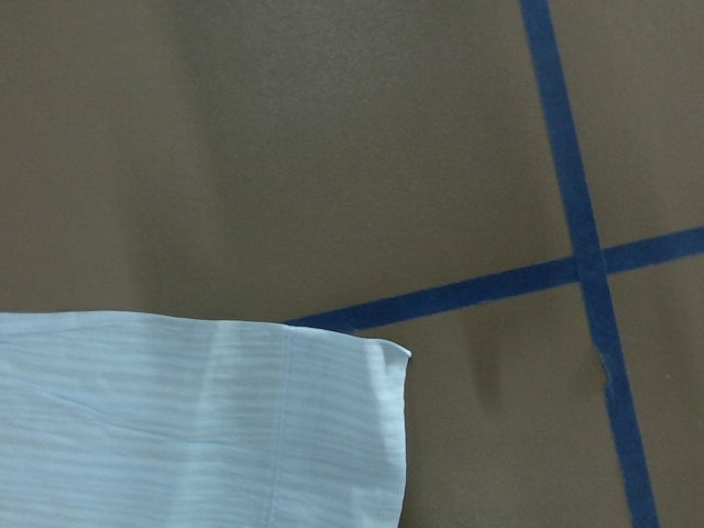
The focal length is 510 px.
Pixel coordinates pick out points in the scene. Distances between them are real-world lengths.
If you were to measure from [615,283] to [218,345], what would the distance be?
0.154m

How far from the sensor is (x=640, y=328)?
19.2 centimetres

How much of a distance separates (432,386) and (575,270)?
0.229 ft

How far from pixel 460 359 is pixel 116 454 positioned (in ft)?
0.462

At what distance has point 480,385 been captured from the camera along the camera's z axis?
0.641ft

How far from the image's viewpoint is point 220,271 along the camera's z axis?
198 millimetres

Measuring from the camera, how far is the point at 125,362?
20.0 centimetres

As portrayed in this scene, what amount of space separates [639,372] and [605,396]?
0.016 metres

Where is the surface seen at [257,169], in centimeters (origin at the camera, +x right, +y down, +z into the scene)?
(-3.7, -3.6, 19.6)

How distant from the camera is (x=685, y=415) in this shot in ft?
0.630

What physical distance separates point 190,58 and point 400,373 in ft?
0.477

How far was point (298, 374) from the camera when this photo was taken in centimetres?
19.6

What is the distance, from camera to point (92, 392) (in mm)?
201

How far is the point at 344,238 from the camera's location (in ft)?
0.642

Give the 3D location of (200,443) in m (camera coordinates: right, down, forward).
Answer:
(-0.060, 0.071, 0.199)

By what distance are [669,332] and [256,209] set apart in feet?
0.536

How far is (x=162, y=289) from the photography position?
7.86 inches

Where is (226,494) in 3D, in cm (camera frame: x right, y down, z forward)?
(-5.0, 9.1, 19.9)
